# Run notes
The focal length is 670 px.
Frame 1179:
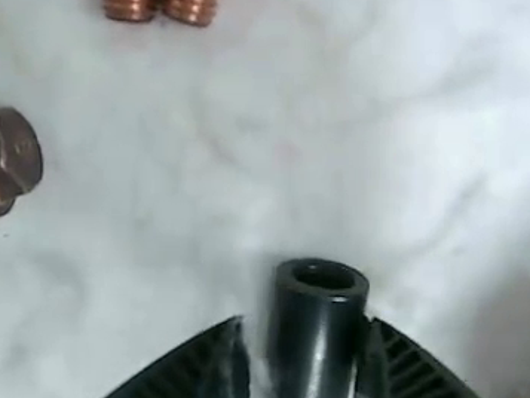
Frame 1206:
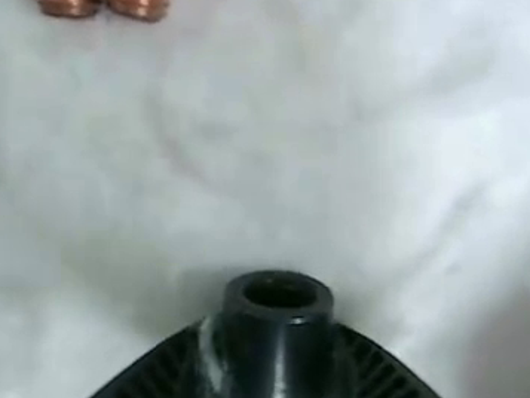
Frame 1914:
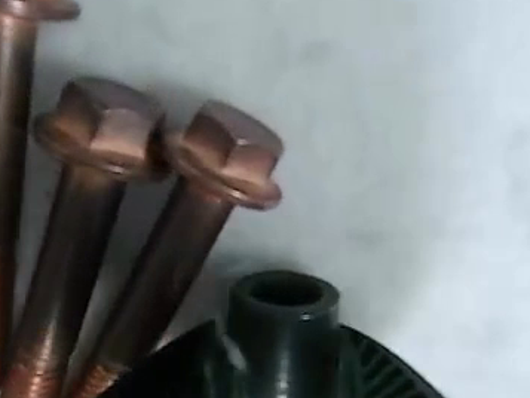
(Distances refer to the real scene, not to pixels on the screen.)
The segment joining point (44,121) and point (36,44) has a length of 0.5 inches.
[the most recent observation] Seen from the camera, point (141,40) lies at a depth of 4.5 inches.
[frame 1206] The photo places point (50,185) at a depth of 4.8 inches.
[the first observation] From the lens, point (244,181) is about 5.1 inches away.
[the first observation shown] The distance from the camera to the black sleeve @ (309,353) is 4.7 inches.
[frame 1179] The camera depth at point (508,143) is 5.0 inches.
